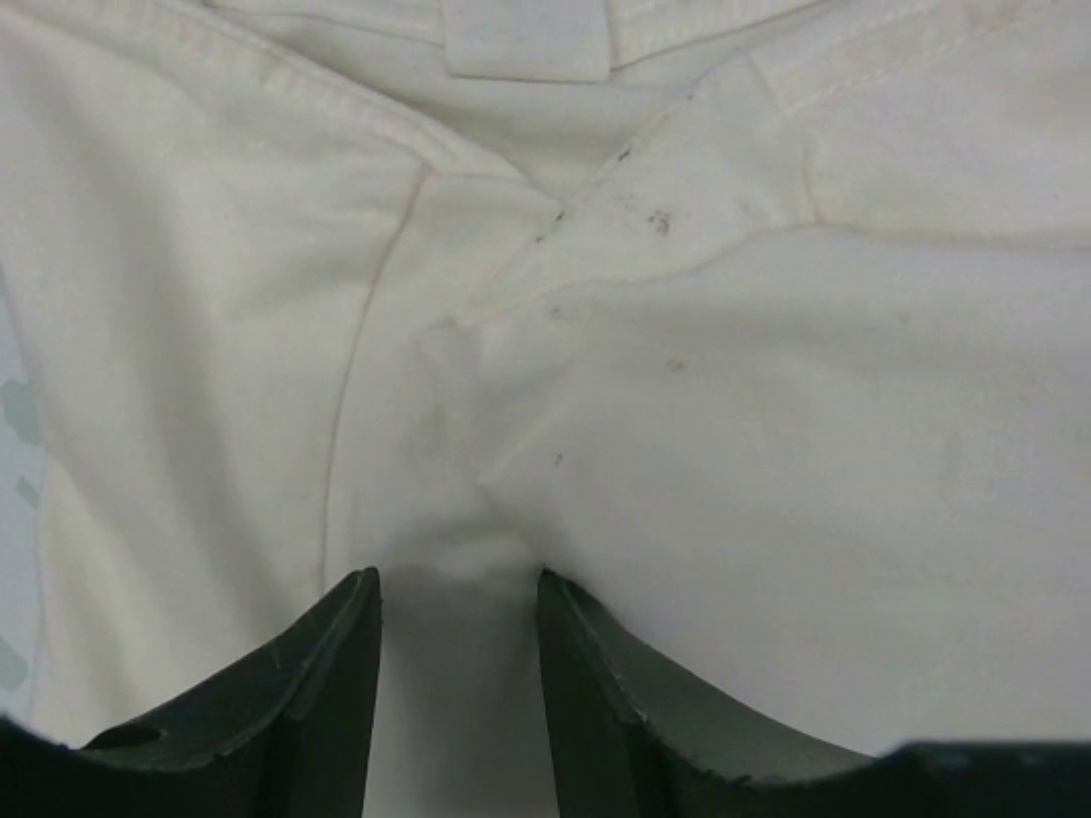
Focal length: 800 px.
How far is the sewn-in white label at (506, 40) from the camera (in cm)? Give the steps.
Real size ≈ 3.1 cm
Endpoints: (447, 40), (609, 40)
Size in the image = 609 - 447 = 162 px
Depth = focal length × real size / size in the image = 800 × 3.1 / 162 = 15.3 cm
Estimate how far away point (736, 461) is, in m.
0.138
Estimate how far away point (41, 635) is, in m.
0.177
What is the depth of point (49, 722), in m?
0.176
